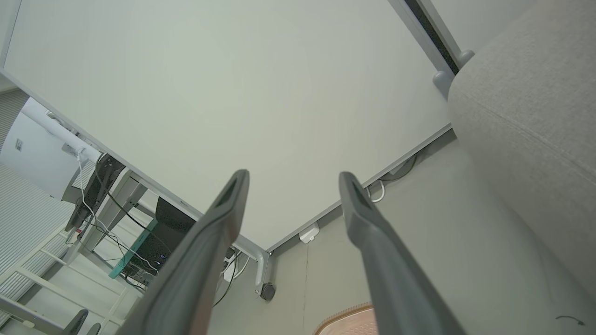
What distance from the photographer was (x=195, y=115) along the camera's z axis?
0.74 metres

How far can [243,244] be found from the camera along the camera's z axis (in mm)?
1016

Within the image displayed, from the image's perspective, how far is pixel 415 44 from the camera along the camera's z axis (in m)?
0.60

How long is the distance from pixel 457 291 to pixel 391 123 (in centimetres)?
47.2

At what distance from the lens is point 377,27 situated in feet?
1.92

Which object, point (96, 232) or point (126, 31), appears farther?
point (96, 232)

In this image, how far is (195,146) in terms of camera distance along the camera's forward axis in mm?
796

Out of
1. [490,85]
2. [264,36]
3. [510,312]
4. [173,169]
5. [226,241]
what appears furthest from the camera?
[173,169]

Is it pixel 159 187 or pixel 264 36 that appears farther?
pixel 159 187

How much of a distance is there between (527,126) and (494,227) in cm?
37.4

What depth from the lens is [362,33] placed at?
0.59 m

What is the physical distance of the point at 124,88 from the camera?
2.312ft

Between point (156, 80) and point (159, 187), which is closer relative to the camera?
point (156, 80)

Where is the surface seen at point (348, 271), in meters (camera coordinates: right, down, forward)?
(0.173, 0.337, 0.729)

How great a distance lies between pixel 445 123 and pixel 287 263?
0.81 meters

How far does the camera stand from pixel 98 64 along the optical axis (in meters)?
0.67

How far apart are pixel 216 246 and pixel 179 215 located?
66.39 inches

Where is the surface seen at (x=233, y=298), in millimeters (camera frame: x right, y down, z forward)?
(-319, 676, 1169)

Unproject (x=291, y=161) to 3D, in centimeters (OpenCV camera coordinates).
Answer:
(-1.2, -2.1, 80.6)

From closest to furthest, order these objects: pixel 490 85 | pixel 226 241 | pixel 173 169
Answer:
pixel 226 241 < pixel 490 85 < pixel 173 169

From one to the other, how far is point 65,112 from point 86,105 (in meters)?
0.10

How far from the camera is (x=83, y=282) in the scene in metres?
2.40

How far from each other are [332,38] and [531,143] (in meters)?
0.51
